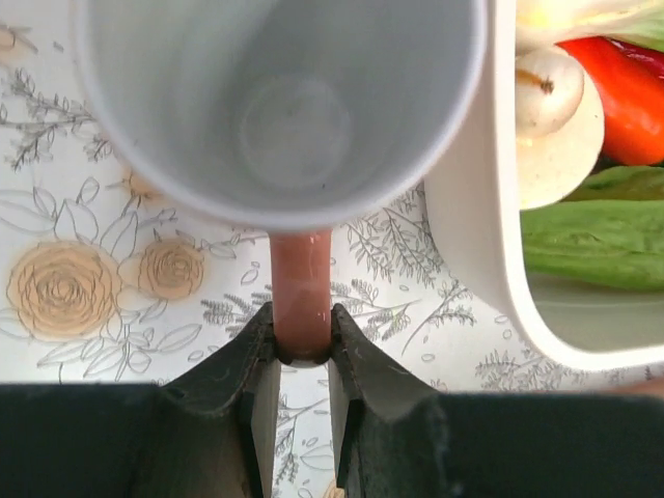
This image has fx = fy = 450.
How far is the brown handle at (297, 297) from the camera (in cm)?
11.8
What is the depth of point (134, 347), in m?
0.187
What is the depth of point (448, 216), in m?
0.196
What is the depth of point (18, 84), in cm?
15.9
